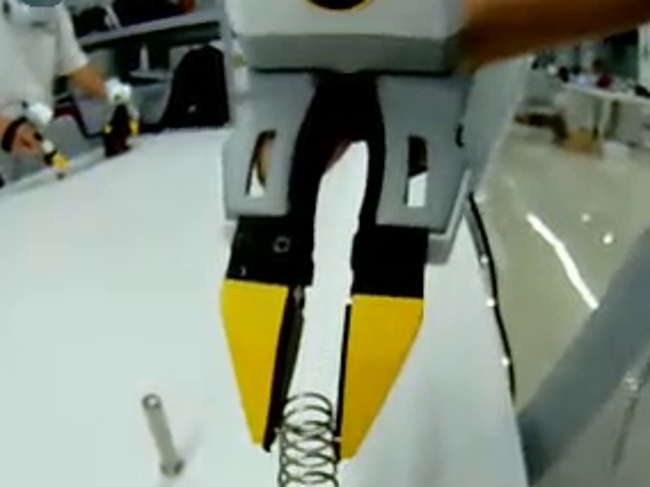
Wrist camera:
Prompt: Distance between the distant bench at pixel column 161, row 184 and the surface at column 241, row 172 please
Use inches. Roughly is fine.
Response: 35 inches.

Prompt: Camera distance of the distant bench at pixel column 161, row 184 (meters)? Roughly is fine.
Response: 0.98 meters.

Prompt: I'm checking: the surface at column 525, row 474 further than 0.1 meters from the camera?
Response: Yes.

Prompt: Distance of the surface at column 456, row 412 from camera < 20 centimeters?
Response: No.

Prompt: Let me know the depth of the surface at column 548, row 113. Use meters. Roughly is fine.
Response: 5.06 meters.

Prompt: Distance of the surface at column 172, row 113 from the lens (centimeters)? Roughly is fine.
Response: 213 centimeters.

